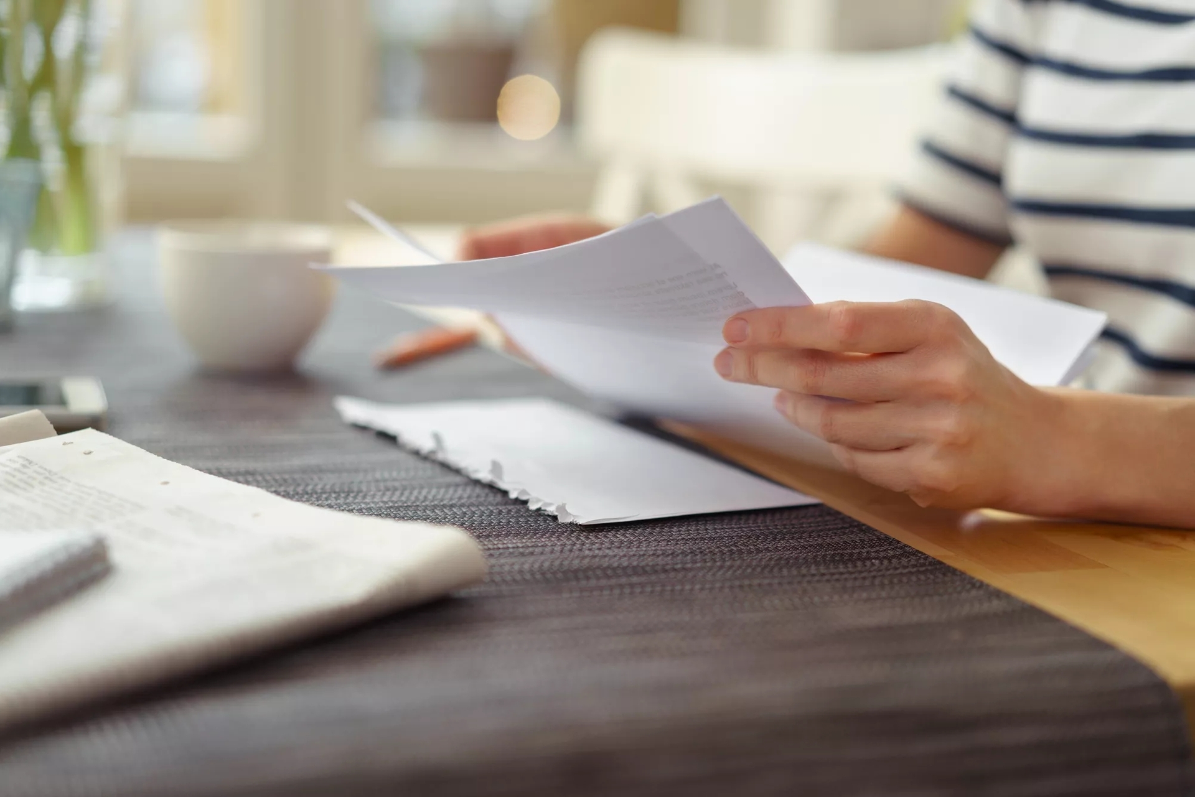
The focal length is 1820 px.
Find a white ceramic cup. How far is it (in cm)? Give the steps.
Pixel: (245, 290)
Edges: (160, 269), (328, 310)
Size in pixels = √((328 − 160)² + (310 − 269)²) = 173 px
Physical size ≈ 9.5 cm
Depth = focal length × physical size / size in pixels = 1820 × 9.5 / 173 = 99.9 cm
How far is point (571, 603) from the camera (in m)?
0.661
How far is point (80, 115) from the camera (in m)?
1.161
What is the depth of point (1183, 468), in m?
0.786
